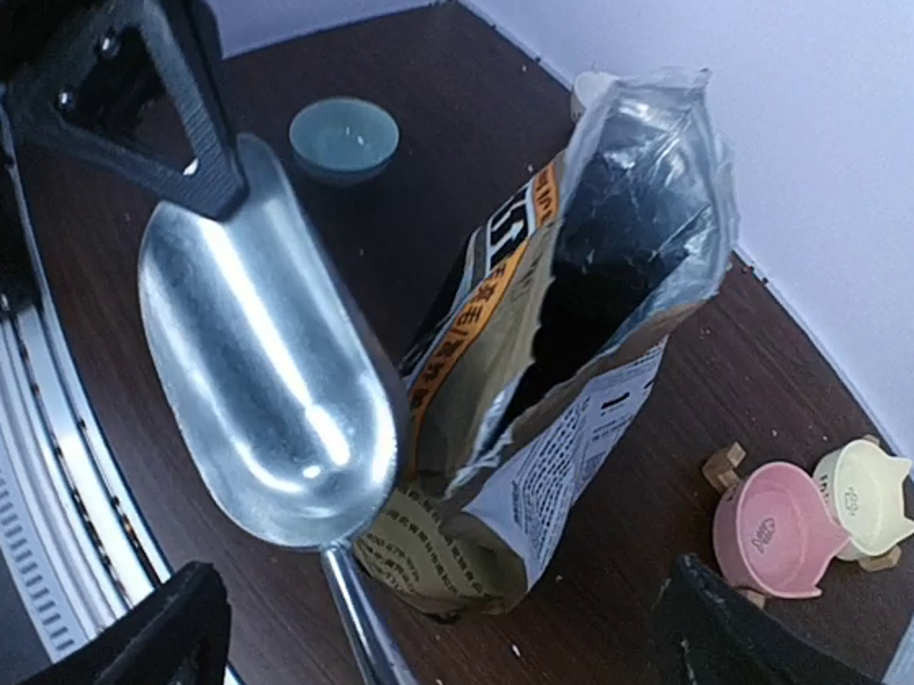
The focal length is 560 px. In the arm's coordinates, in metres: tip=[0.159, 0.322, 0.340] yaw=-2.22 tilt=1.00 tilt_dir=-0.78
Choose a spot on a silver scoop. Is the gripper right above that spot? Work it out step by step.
Silver scoop: pixel (285, 393)
Where the gripper would land: (359, 613)
Offset right in the picture ~ -0.035 m
Offset up in the picture ~ 0.053 m
Picture right, in the arm's axes = (cos(yaw), sin(yaw)) = (cos(-2.22), sin(-2.22)) = (-0.605, -0.797)
Picture up, in the arm's axes = (-sin(yaw), cos(yaw)) = (0.797, -0.605)
Move = offset right * picture right + offset up * picture up = -0.035 * (-0.605, -0.797) + 0.053 * (0.797, -0.605) = (0.063, -0.004) m
Goal = tip + move = (0.159, 0.322) + (0.063, -0.004) = (0.222, 0.318) m
Length of the move = sqrt(0.063**2 + (-0.004)**2) = 0.063 m
Lined up (within 0.02 m)? 0.063 >= 0.02, so no
